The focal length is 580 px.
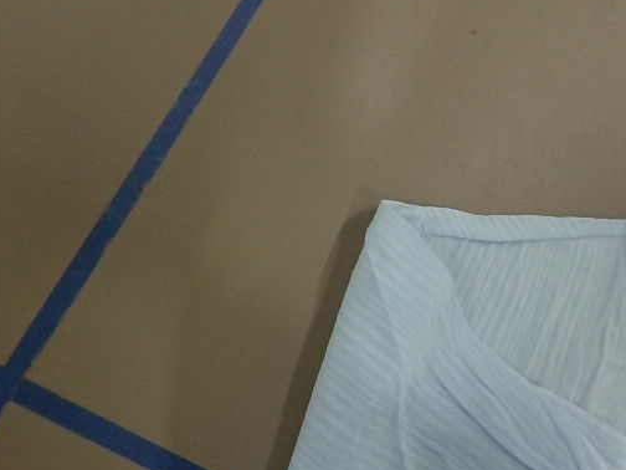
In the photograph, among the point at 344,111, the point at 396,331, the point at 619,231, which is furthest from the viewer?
the point at 619,231

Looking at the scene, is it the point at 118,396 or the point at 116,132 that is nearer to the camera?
the point at 118,396

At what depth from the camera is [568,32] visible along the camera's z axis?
373 millimetres

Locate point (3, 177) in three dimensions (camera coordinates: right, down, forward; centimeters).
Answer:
(-13.5, -2.5, 24.7)

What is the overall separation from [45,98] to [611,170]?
321mm

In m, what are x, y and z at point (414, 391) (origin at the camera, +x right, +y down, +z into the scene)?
(0.049, 0.076, 0.284)

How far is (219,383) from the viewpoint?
0.257m

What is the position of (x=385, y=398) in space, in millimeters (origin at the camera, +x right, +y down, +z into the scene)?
(35, 78, 278)

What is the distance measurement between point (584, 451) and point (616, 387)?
0.042 metres

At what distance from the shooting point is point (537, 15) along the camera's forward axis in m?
0.368

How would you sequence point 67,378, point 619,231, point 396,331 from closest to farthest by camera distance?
point 67,378, point 396,331, point 619,231

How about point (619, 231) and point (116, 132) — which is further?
point (619, 231)

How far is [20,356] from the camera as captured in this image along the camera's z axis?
0.234 metres

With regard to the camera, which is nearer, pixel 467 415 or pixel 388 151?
pixel 467 415

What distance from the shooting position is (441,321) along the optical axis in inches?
11.71

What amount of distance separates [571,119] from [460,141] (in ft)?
0.269

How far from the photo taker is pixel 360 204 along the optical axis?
300mm

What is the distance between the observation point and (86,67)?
27.0 centimetres

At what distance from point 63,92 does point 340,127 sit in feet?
0.451

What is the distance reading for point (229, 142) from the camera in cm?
28.5

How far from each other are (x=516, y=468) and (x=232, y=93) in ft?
0.768

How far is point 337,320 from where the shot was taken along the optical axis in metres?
0.280

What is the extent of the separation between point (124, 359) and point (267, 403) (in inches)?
2.61
